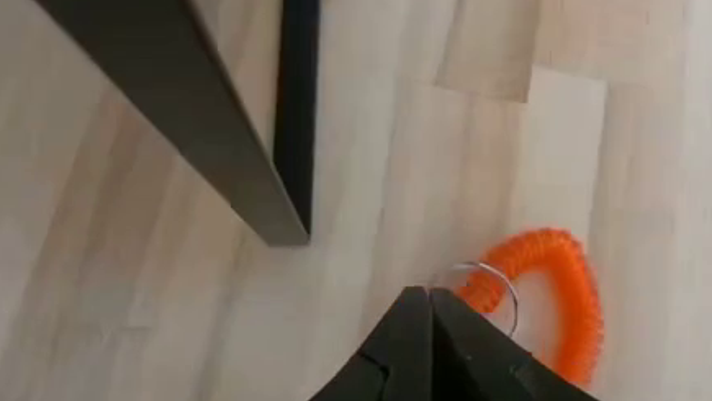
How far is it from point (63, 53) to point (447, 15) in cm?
11.0

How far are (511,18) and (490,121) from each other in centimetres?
3.4

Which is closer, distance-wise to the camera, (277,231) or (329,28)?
(277,231)

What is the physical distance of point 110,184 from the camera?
0.144m

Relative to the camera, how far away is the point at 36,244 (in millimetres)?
140

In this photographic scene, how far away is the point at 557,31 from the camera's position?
0.513ft

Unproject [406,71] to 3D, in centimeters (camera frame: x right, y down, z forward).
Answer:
(1.5, -3.7, 15.3)

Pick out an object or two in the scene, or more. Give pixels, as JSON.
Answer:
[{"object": "orange coil band", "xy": [552, 300]}]

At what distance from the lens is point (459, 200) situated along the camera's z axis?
0.143 m

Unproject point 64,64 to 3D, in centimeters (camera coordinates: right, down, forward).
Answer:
(-8.1, -3.8, 15.2)

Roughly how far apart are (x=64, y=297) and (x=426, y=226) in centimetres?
9.4

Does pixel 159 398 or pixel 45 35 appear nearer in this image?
pixel 159 398

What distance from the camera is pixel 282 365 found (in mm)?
133

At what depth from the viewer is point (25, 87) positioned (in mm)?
151

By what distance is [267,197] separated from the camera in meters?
0.101

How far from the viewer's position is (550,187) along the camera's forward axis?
14.4 cm

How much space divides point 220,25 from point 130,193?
0.054 meters

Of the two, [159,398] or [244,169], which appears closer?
[244,169]
